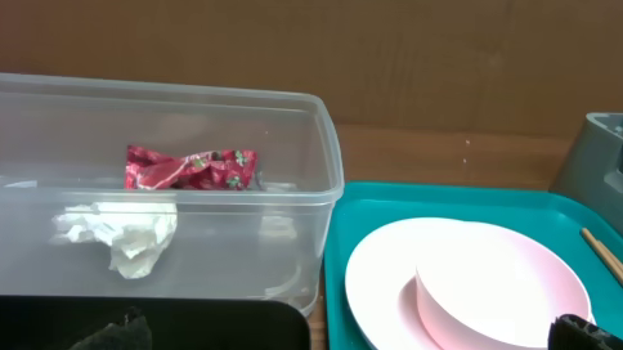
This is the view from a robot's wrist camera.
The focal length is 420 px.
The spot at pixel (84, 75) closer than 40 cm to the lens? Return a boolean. False
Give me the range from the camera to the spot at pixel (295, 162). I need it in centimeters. Roughly 43.2 cm.
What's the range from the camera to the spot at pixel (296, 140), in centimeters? Depth: 42.0 cm.
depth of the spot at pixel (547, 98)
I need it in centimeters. Maybe 61.5 cm.
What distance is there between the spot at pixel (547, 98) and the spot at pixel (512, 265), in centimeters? 40.6 cm
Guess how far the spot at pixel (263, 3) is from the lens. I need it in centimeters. Maybe 54.2 cm.
